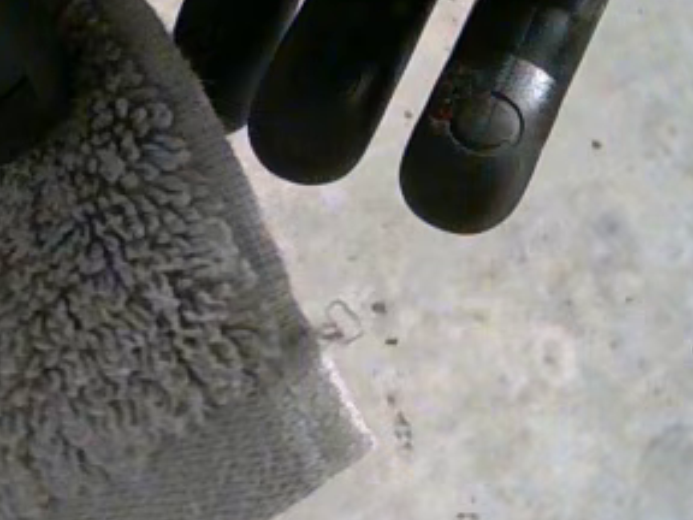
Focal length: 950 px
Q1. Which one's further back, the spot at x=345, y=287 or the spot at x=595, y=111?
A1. The spot at x=595, y=111.

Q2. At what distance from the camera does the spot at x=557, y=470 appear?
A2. 27.8 inches.

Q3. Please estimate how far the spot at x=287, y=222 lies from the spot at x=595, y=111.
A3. 12.0 inches.

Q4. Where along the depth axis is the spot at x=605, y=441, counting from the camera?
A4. 29.0 inches.

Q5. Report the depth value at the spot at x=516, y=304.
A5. 28.2 inches.

